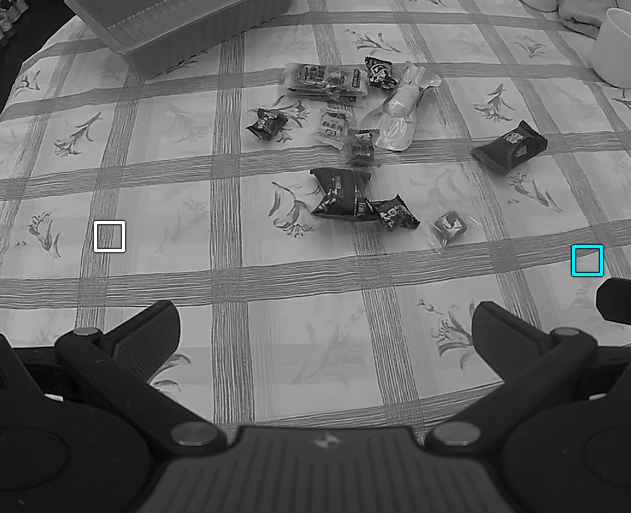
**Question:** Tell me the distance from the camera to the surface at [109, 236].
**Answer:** Depth: 355 mm.

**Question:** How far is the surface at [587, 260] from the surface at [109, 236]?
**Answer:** Roughly 416 mm in a straight line.

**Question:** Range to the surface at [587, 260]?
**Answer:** It's about 346 mm away.

